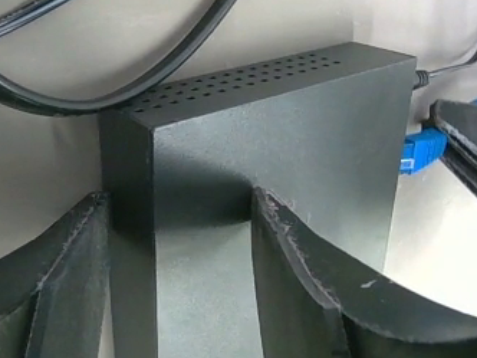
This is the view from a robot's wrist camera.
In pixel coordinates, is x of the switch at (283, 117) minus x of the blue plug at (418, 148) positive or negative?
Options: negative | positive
negative
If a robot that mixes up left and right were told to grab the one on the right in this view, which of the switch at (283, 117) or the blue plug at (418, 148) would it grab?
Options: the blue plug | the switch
the switch
